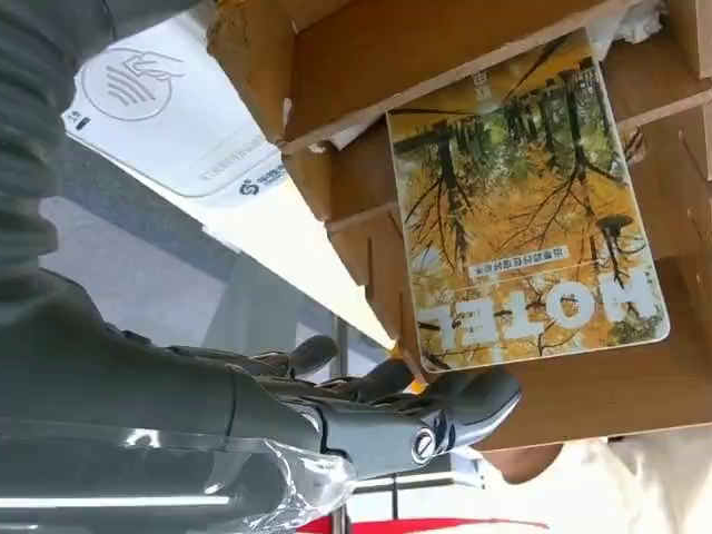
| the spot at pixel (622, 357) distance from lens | 18 cm |
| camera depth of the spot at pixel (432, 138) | 13 cm |
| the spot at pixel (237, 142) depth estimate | 20 cm |
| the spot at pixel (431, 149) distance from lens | 12 cm |
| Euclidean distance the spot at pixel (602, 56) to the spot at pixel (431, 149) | 5 cm |
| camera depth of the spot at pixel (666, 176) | 15 cm |
